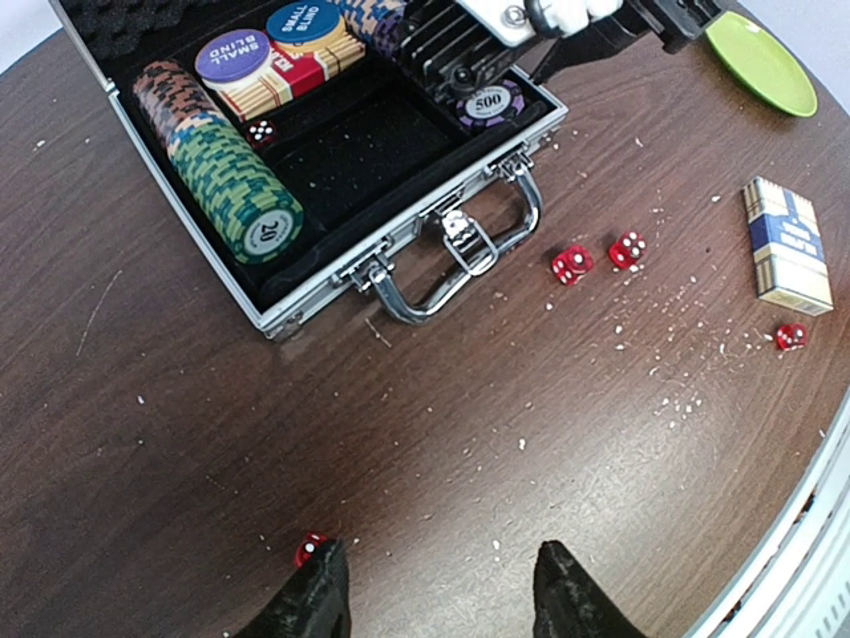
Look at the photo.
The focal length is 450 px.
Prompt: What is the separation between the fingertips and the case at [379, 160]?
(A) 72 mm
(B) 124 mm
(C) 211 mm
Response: C

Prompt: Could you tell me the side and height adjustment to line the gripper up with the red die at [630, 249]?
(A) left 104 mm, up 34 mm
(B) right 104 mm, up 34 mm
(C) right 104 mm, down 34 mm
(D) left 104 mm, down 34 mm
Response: B

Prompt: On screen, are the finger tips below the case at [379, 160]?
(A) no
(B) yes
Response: B

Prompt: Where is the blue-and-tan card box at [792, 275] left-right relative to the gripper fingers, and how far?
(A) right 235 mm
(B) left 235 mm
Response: A

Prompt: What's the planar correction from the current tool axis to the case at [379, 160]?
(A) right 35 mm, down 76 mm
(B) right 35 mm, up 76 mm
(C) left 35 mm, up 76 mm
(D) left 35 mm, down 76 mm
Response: C

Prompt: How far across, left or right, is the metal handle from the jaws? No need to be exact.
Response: right 16 mm

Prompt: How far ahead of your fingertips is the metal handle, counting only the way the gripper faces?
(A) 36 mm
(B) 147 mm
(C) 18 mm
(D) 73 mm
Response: B

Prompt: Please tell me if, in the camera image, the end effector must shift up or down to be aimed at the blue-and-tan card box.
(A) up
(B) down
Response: A

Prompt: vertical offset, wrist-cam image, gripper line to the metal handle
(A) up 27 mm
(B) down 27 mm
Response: A

